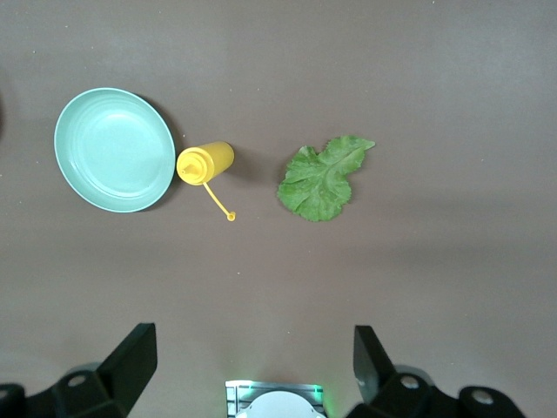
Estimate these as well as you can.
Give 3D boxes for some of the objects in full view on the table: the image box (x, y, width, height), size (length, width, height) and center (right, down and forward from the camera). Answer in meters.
yellow squeeze bottle: [177, 142, 59, 79]; [0.099, 0.044, 0.156]; [-0.079, -0.049, 0.482] m
green leaf: [278, 136, 97, 85]; [0.153, 0.107, 0.025]; [0.069, -0.054, 0.539] m
turquoise plate: [54, 88, 122, 124]; [0.192, 0.190, 0.022]; [-0.265, -0.094, 0.553] m

